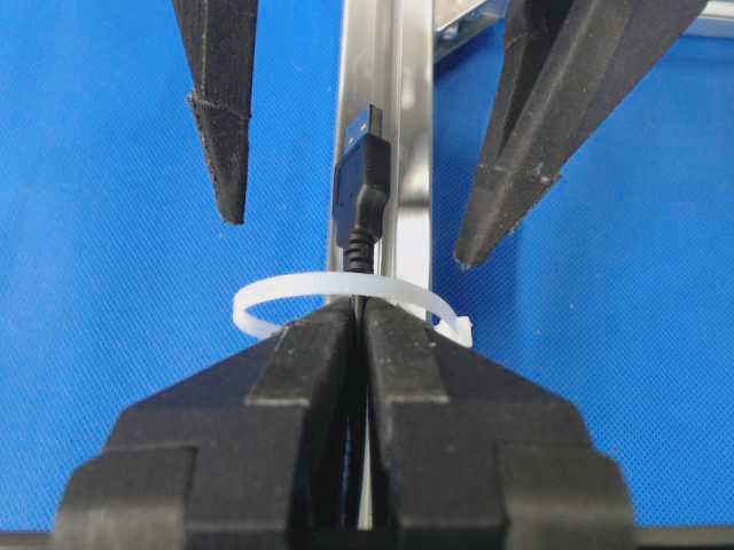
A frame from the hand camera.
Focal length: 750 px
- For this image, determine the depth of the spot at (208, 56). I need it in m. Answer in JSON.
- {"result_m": 0.12}
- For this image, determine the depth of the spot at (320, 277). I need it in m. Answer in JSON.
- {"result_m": 0.15}
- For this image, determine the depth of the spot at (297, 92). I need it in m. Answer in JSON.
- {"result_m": 0.27}
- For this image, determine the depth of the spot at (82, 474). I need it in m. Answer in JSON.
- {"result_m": 0.07}
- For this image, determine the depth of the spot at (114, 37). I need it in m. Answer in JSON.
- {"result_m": 0.27}
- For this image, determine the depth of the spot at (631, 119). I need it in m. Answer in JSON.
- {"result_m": 0.27}
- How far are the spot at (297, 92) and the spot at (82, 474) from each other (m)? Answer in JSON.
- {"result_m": 0.22}
